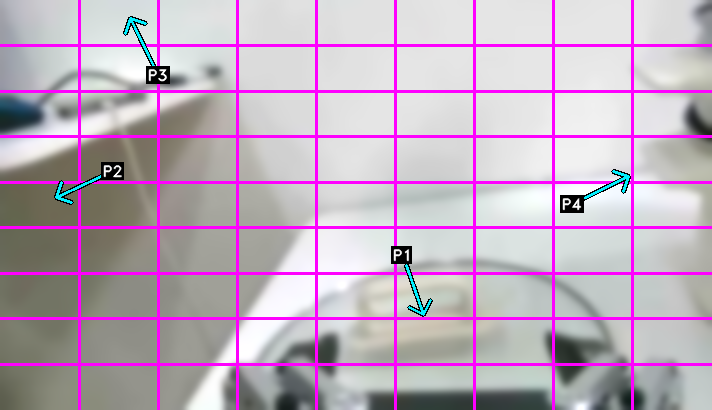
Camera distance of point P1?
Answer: 39.1 centimetres.
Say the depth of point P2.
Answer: 85.0 centimetres.
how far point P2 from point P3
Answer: 31.1 centimetres.
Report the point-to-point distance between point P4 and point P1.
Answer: 40.9 centimetres.
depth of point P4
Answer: 64.0 centimetres.
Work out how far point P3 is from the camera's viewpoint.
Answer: 72.5 centimetres.
